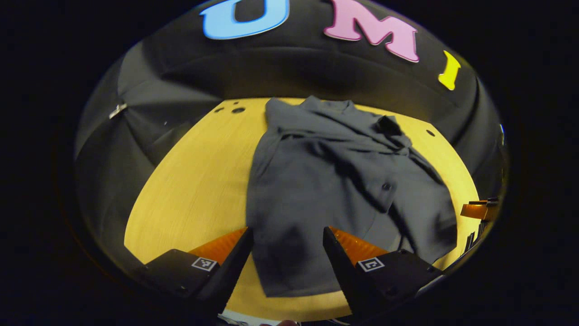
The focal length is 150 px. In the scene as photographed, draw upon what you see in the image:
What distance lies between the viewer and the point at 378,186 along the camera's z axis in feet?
0.641

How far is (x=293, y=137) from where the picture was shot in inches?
11.74

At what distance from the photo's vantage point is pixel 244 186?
242mm

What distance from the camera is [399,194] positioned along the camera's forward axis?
19.0 cm

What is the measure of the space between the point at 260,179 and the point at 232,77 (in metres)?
0.491

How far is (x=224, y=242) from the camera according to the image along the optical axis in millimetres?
101

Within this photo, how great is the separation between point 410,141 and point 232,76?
0.627 metres

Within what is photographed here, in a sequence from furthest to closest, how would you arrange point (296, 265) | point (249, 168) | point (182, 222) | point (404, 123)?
point (404, 123) > point (249, 168) > point (182, 222) > point (296, 265)

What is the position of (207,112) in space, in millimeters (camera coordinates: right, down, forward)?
(-396, -292, 572)

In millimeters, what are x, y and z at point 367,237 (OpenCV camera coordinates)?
(113, 117, 163)

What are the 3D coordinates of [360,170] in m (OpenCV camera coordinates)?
(0.110, 0.008, 0.206)

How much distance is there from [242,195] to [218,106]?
0.523 m

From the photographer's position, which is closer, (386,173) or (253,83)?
(386,173)

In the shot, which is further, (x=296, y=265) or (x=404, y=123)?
(x=404, y=123)

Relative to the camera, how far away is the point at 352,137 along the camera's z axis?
0.961 feet

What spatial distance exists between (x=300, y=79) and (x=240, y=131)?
0.313 meters

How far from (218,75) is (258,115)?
11.27 inches

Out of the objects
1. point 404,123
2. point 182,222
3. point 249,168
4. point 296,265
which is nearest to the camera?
point 296,265

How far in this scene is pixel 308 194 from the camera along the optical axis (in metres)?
0.217

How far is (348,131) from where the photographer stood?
0.314m

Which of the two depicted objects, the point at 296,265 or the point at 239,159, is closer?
the point at 296,265

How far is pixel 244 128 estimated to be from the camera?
37.7 centimetres

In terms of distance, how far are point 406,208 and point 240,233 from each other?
246 millimetres
